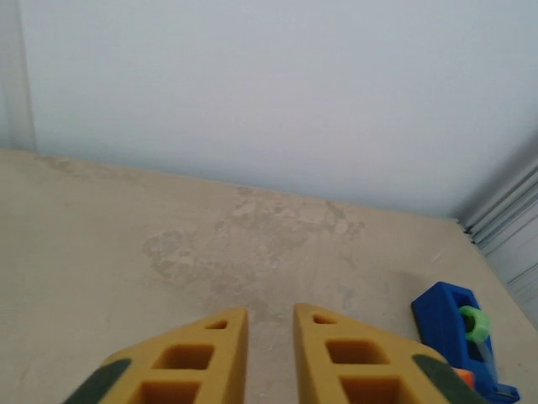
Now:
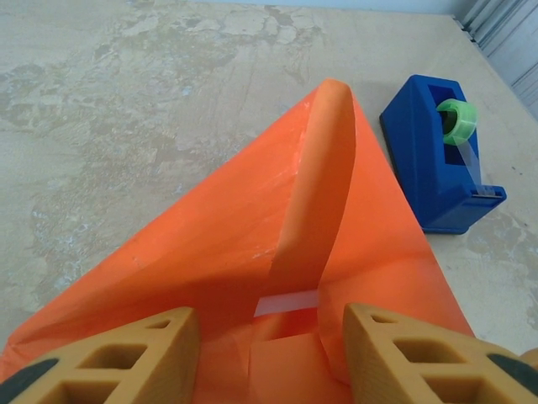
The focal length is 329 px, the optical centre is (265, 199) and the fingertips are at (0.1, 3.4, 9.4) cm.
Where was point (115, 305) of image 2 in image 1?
out of view
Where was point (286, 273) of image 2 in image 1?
out of view
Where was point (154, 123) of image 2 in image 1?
[253, 288]
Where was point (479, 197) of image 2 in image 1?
[499, 394]
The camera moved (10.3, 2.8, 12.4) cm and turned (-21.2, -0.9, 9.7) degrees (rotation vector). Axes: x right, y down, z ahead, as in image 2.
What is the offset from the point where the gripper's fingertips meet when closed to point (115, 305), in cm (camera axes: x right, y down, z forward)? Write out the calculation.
In image 1: out of view, so can't triangulate
Depth ≈ 8.3 cm
Right of the camera = (x − centre x) × depth / focal length = (115 − 265) × 8.3 / 329 = -3.8 cm
Down from the camera = (y − centre y) × depth / focal length = (305 − 199) × 8.3 / 329 = 2.7 cm
Offset = (right, down, depth) − fingertips = (-3.8, 2.7, 8.3) − (0.1, 3.4, 9.4) = (-3.9, -0.7, -1.1) cm
Is that point where the fingertips would close? maybe
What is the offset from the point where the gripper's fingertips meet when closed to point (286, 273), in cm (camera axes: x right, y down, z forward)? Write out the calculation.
In image 1: out of view, so can't triangulate
Depth ≈ 9.2 cm
Right of the camera = (x − centre x) × depth / focal length = (286 − 265) × 9.2 / 329 = 0.6 cm
Down from the camera = (y − centre y) × depth / focal length = (273 − 199) × 9.2 / 329 = 2.1 cm
Offset = (right, down, depth) − fingertips = (0.6, 2.1, 9.2) − (0.1, 3.4, 9.4) = (0.5, -1.3, -0.2) cm
Is that point where the fingertips would close? maybe
